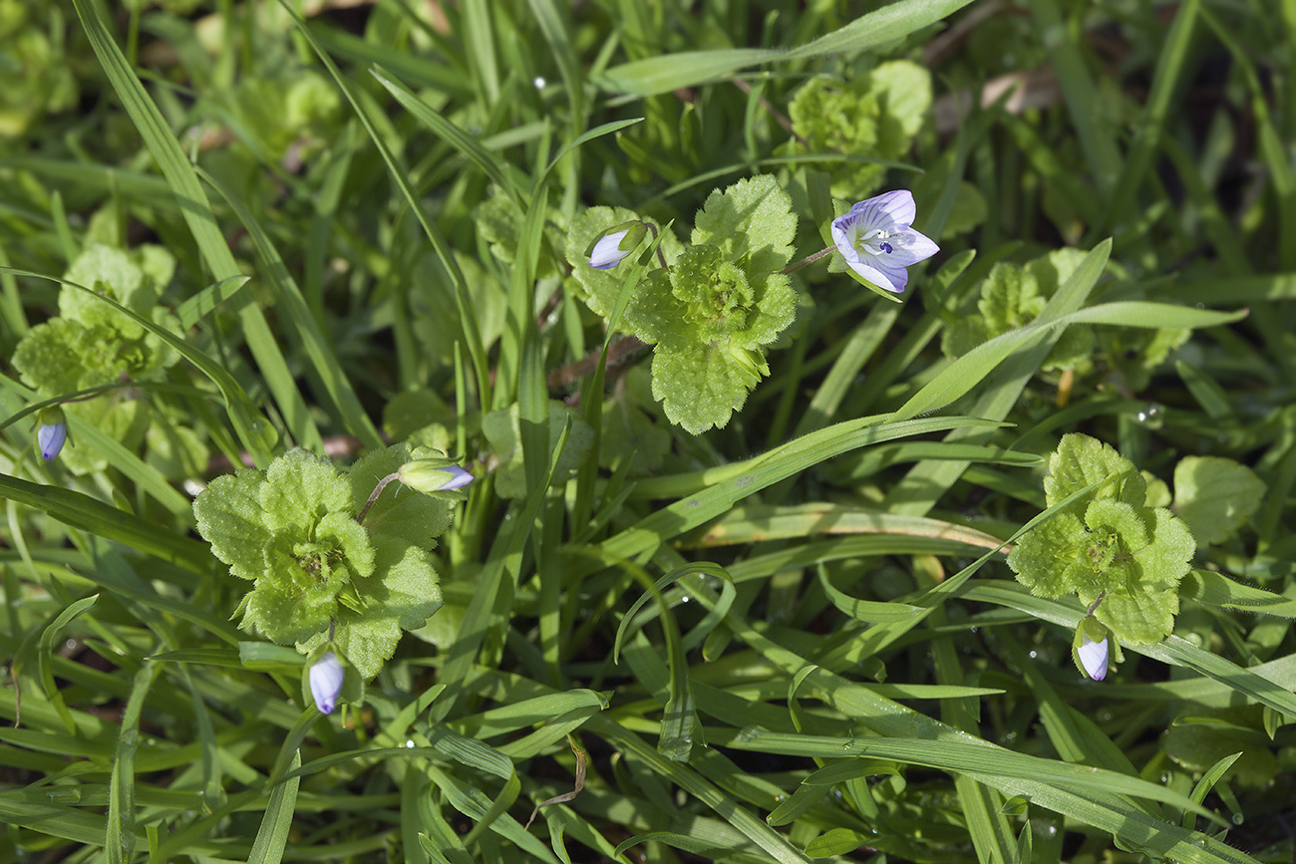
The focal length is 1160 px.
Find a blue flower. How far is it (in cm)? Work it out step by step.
Position in the image: (882, 240)
Edge pixels: (856, 203), (907, 283)
Size in pixels = √((907 - 856)² + (283 - 203)²) = 95 px
True size ≈ 1.1 cm
Distance = focal length × true size / size in pixels = 1160 × 1.1 / 95 = 13.4 cm
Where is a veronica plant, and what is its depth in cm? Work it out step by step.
Position in the image: (730, 286)
Edge pixels: (597, 312), (919, 232)
Size in pixels = √((919 - 597)² + (312 - 232)²) = 332 px
True size ≈ 3.9 cm
Distance = focal length × true size / size in pixels = 1160 × 3.9 / 332 = 13.6 cm
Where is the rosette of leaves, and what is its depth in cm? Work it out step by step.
Position in the image: (328, 552)
Edge pixels: (195, 500), (440, 596)
Size in pixels = √((440 - 195)² + (596 - 500)²) = 263 px
True size ≈ 3.0 cm
Distance = focal length × true size / size in pixels = 1160 × 3.0 / 263 = 13.2 cm
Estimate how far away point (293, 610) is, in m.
0.131
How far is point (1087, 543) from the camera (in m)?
0.137
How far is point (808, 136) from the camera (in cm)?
16.9
